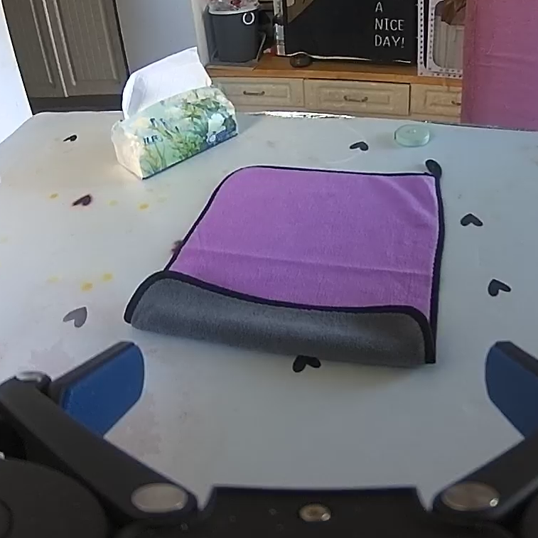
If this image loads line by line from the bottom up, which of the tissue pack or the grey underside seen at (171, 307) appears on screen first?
the grey underside
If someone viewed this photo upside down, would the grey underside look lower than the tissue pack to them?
no
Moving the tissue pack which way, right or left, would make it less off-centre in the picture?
right
